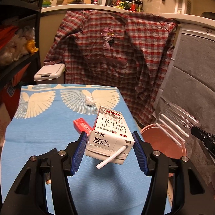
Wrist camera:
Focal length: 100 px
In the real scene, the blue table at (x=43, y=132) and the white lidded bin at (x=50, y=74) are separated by 15.9 inches, point to point.
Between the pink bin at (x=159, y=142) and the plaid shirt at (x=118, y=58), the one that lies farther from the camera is the plaid shirt.
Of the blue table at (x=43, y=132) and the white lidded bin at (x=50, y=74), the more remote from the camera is the white lidded bin.
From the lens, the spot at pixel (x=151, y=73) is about 19.5 inches away.
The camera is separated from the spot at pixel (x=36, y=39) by 19.1 inches.
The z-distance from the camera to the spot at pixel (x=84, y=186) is 7.1 inches.
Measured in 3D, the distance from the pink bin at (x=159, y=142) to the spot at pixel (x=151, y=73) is 14.8 inches.
